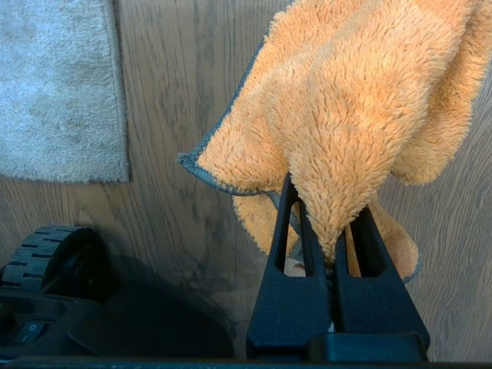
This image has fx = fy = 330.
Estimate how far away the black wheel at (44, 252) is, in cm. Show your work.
Real span ≈ 6.0 cm
Edges: (32, 233), (57, 271)
Span in pixels = √((57 − 32)² + (271 − 233)²) = 45 px
Distance from the camera = focal length × real span / span in pixels = 330 × 6.0 / 45 = 44.0 cm
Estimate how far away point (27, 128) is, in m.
0.423
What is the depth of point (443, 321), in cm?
54.7
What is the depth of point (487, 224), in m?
0.476
